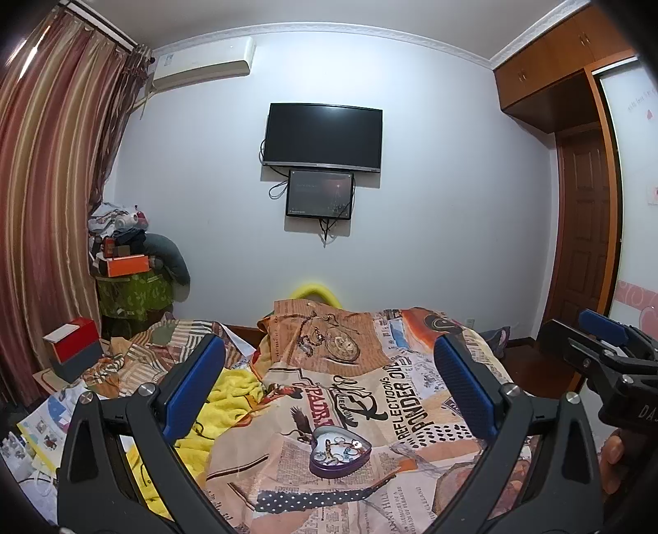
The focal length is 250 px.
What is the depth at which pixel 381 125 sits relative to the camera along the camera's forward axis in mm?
1430

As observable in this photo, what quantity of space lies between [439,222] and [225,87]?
1.832 metres

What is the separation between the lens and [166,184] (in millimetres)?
1507

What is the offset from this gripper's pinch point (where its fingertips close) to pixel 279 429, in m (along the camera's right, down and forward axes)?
(-0.087, 0.250, 0.236)

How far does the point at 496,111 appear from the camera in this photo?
146.4 centimetres

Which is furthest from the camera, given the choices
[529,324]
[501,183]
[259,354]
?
[529,324]

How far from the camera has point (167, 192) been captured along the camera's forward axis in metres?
1.519

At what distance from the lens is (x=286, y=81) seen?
1.412m

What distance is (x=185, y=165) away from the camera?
149.4 centimetres

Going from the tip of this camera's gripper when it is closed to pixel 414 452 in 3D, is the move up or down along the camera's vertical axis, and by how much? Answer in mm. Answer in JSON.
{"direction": "down", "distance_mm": 257}

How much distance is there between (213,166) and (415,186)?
4.528 ft

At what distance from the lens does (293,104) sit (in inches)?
54.68

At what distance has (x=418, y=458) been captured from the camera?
0.283 meters

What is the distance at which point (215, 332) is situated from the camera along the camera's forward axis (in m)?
1.030

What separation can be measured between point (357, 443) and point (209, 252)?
5.194 ft

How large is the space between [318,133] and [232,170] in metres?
0.615

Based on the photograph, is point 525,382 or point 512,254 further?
point 512,254

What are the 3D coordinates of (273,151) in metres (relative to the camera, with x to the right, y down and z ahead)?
(-0.351, -0.708, 1.441)

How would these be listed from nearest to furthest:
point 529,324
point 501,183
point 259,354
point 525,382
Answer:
1. point 259,354
2. point 525,382
3. point 501,183
4. point 529,324

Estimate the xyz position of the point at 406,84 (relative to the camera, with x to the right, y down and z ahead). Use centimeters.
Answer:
(55.3, -131.3, 143.0)

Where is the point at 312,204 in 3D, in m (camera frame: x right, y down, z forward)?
(-0.106, -0.365, 1.499)

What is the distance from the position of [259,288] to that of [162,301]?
714 millimetres

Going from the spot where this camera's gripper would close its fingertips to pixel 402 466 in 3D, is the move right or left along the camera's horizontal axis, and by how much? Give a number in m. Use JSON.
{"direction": "right", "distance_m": 0.107}

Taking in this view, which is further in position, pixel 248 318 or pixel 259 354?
pixel 248 318

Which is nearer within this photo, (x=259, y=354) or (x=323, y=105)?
(x=259, y=354)

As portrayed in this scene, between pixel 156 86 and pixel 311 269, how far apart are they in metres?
2.016

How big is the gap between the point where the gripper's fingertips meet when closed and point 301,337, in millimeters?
647
